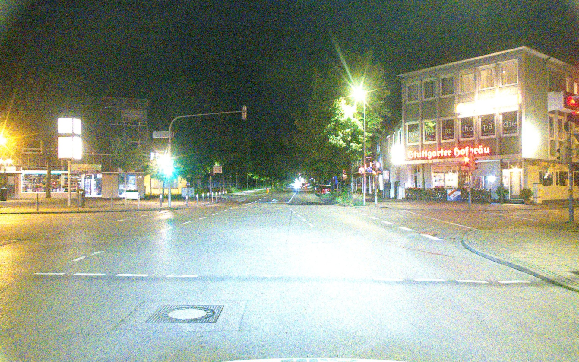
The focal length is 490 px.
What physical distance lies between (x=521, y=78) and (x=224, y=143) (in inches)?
1441

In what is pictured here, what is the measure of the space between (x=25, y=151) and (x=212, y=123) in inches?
781

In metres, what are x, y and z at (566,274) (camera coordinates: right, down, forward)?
(4.59, 1.56, 8.21)

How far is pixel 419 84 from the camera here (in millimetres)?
39326

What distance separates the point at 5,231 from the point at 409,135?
102 feet

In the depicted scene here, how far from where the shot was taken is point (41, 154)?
4914 centimetres

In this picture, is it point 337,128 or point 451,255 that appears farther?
point 337,128

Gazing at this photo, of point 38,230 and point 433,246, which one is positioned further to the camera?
point 38,230

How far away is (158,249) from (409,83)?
1290 inches

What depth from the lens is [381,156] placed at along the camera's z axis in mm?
51974

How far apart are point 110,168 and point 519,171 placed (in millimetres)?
39600

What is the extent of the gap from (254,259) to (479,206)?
24.5 m

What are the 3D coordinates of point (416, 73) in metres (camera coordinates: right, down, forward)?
(9.94, -8.13, 39.62)

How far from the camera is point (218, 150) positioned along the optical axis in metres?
61.2

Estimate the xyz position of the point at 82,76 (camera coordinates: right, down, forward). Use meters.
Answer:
(-18.63, -8.51, 42.80)

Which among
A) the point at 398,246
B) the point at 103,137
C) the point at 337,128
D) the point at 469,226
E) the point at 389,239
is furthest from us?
the point at 103,137

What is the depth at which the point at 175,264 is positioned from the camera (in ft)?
30.3

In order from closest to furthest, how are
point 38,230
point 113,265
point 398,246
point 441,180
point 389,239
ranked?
point 113,265 → point 398,246 → point 389,239 → point 38,230 → point 441,180

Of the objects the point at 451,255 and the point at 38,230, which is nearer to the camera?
the point at 451,255

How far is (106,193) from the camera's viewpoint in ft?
170

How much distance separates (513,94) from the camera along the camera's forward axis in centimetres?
3368

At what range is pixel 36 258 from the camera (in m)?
10.0

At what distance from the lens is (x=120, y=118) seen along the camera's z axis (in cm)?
5160
